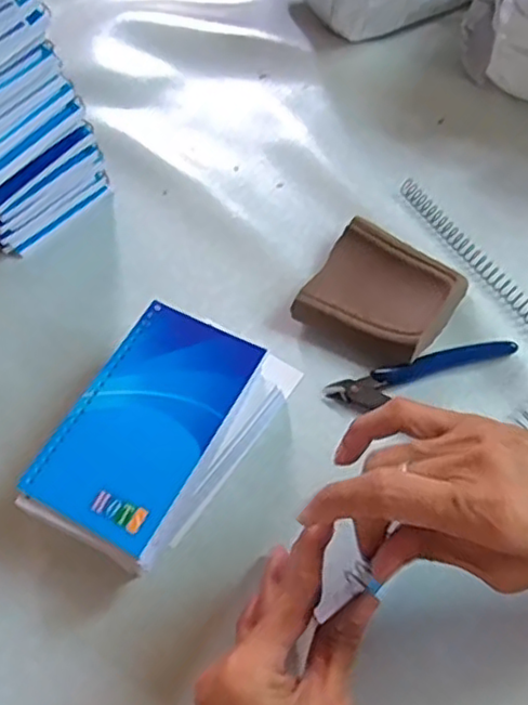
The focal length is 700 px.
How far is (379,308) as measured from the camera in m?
0.438

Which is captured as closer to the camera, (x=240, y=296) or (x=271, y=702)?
(x=271, y=702)

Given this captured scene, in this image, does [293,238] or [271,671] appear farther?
[293,238]

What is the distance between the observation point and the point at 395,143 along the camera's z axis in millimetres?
525

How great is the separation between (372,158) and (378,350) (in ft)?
0.558

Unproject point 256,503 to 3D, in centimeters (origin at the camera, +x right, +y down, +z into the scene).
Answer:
(-0.3, 8.7, 41.1)

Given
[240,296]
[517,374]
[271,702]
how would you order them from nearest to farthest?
[271,702] < [517,374] < [240,296]

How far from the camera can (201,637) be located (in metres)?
0.383

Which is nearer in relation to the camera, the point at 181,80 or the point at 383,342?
the point at 383,342

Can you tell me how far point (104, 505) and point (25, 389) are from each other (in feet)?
0.433

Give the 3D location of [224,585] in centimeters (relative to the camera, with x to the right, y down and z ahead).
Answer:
(-2.1, 12.8, 39.5)

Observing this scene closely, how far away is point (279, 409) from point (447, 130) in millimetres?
264

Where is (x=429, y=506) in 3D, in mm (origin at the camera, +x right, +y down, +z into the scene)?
(61, 56, 255)

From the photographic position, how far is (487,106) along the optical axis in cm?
53.0

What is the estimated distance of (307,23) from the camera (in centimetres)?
59.9

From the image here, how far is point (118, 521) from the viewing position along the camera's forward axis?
37.1cm

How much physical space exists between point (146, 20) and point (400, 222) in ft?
1.049

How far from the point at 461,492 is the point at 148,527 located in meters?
0.178

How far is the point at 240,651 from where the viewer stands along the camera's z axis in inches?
11.38

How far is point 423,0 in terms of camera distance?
548mm

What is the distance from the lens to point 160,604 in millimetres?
388

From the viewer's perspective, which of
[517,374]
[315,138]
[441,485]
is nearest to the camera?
[441,485]
